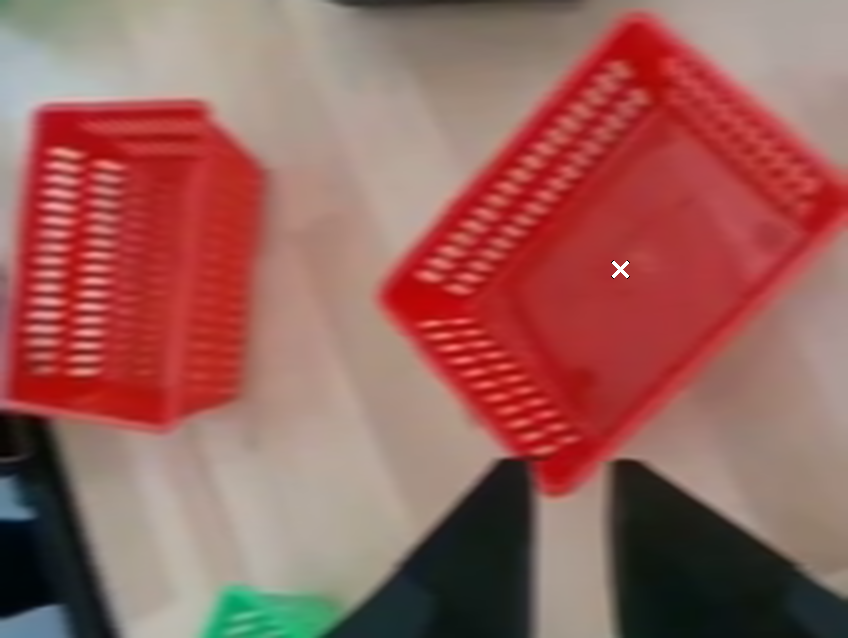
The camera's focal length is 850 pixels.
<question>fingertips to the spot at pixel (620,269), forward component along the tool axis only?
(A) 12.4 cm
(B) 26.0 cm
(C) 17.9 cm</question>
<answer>(B)</answer>
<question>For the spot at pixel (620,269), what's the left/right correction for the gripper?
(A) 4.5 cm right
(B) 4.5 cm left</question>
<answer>(A)</answer>
